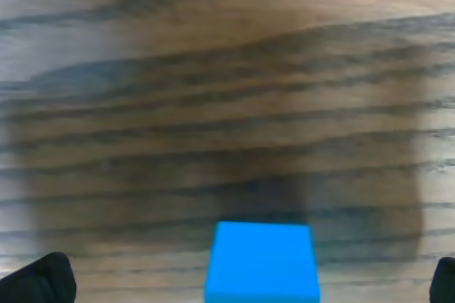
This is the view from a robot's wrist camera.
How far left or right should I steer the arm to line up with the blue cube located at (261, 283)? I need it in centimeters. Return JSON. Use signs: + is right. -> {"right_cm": 0.2}
